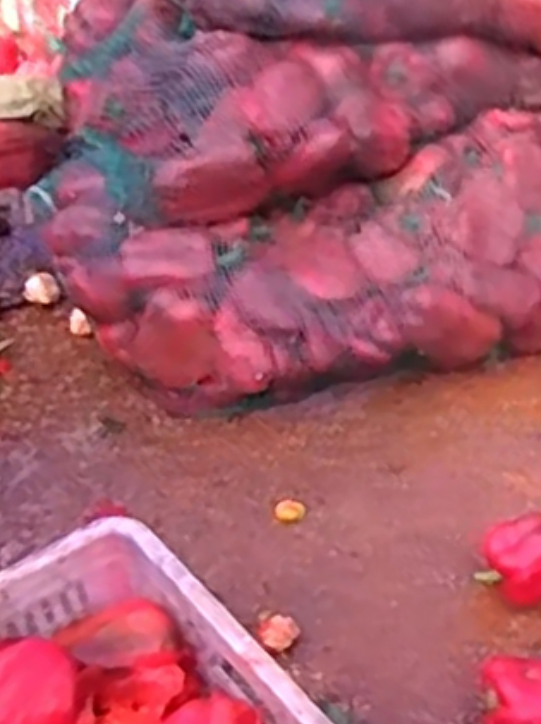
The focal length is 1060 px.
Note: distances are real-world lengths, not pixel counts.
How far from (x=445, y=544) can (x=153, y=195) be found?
21.96 inches

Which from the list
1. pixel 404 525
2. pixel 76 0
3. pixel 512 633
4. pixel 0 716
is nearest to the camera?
pixel 0 716

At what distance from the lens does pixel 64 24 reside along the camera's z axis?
175.0 centimetres

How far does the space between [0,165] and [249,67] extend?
0.386 m

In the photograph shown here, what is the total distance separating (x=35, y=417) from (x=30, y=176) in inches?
13.91

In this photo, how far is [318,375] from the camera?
4.457 feet

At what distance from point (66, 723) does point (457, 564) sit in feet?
1.874

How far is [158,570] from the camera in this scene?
33.29 inches

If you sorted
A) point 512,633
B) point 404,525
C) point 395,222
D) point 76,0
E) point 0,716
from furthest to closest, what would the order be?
point 76,0
point 395,222
point 404,525
point 512,633
point 0,716

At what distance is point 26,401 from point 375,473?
0.495 metres

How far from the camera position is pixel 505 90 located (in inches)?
58.79

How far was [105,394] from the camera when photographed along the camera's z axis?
1.484 metres

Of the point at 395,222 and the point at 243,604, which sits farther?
the point at 395,222

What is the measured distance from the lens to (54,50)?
1.804 m

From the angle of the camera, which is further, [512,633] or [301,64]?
[301,64]

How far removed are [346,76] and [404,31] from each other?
0.100 metres

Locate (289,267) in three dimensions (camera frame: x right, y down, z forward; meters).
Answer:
(0.024, -0.115, 1.377)

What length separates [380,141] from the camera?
4.783 ft

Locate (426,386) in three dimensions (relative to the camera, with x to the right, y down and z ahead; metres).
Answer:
(0.215, 0.035, 1.475)

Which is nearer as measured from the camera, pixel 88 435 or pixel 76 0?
pixel 88 435

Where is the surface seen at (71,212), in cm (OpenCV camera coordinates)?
(-26.0, -19.0, 143.5)

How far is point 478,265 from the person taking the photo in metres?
1.345

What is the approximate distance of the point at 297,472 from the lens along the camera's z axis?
134.8cm
